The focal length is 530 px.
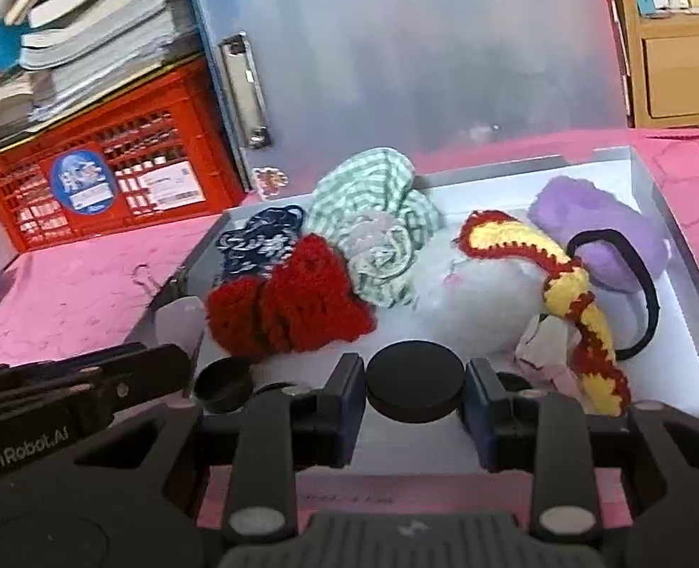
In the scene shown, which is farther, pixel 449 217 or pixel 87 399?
pixel 449 217

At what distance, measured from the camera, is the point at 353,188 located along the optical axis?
0.31 metres

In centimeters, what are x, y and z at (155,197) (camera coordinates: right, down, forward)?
(-20.0, -8.5, 51.5)

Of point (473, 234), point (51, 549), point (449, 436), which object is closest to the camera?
point (51, 549)

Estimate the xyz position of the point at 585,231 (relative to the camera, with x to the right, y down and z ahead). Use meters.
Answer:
(0.104, -0.023, 0.218)

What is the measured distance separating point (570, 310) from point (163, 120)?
0.40m

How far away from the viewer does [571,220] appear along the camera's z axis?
0.743 feet

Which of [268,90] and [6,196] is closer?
[268,90]

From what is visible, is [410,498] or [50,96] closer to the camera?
[410,498]

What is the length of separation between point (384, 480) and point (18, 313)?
0.46 m

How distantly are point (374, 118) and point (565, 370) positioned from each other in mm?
286

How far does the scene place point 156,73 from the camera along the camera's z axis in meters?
0.41

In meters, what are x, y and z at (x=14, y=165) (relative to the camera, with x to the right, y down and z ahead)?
(-0.414, -0.133, 0.545)

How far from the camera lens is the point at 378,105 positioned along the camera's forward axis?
16.38 inches

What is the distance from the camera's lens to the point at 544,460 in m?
0.07

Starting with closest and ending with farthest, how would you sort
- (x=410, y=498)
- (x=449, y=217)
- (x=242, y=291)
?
(x=410, y=498) < (x=242, y=291) < (x=449, y=217)

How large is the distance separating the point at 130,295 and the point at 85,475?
37.8cm

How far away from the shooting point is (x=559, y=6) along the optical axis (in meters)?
0.34

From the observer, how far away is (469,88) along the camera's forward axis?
39.3cm

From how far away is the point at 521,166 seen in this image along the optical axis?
0.33m

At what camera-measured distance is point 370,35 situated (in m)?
0.39

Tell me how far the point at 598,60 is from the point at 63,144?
1.731 feet

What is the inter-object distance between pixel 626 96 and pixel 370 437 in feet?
1.09
